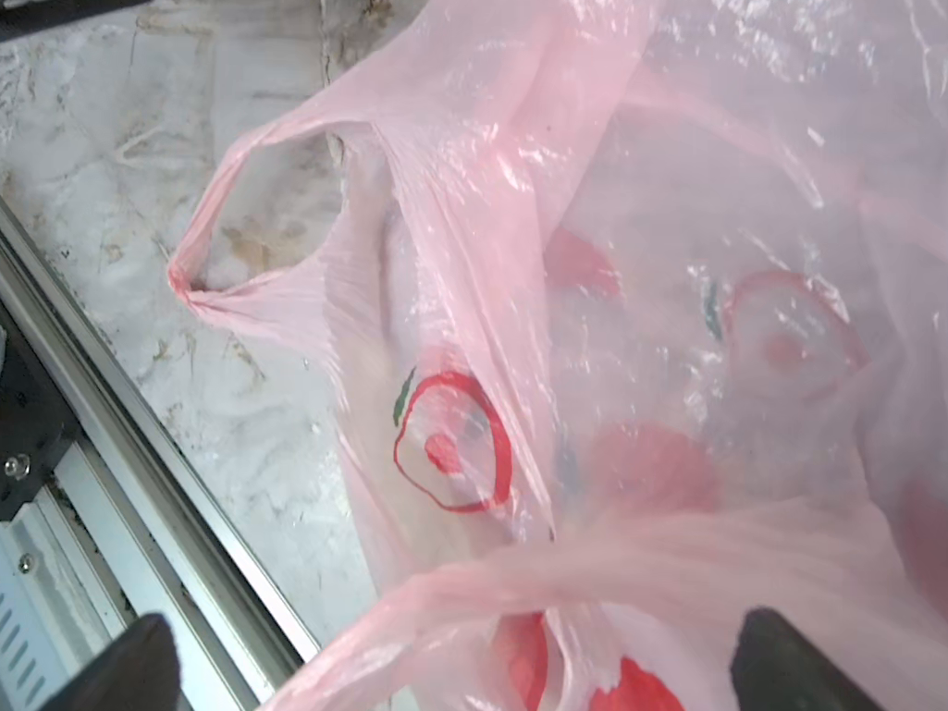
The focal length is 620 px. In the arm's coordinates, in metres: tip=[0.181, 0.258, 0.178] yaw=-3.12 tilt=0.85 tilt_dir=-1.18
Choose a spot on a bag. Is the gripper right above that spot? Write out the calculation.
Bag: pixel (790, 297)
Spot straight below the gripper: (565, 593)
Offset right in the picture ≈ 0.070 m
Offset up in the picture ≈ 0.092 m
Picture right, in the arm's axes = (cos(yaw), sin(yaw)) = (cos(-3.12), sin(-3.12)) = (-1.000, -0.022)
Picture up, in the arm's axes = (-sin(yaw), cos(yaw)) = (0.022, -1.000)
Move = offset right × picture right + offset up × picture up = 0.070 × (-1.000, -0.022) + 0.092 × (0.022, -1.000) = (-0.068, -0.094) m
New position = tip + move = (0.181, 0.258) + (-0.068, -0.094) = (0.113, 0.164) m
Length of the move = √((-0.068)² + (-0.094)²) = 0.116 m
Lined up (within 0.02 m)? 0.116 ≥ 0.02, so no
